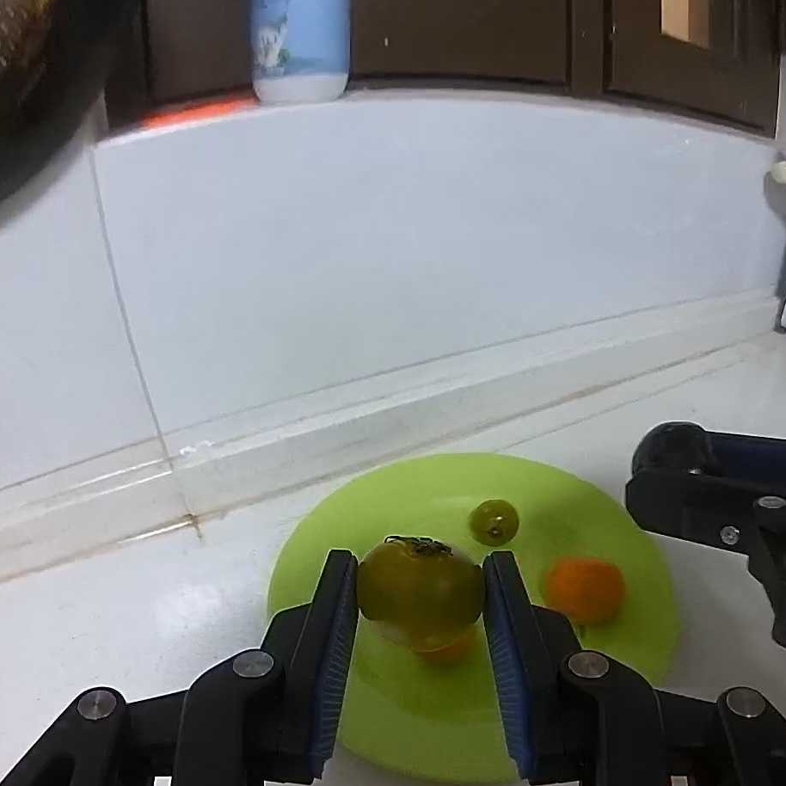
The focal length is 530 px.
After a quarter turn clockwise, is the green tomato @ (422, 597) above or below the orange @ (586, 590)?
[a] above
[b] below
a
Splitting the image with a vertical line between the orange @ (586, 590) and the green tomato @ (422, 597), is the green tomato @ (422, 597) in the right or left part?
[a] left
[b] right
a
If the orange @ (586, 590) gets picked up only if it is not closer to the camera than the green tomato @ (422, 597), does the orange @ (586, 590) get picked up?
[a] no
[b] yes
b
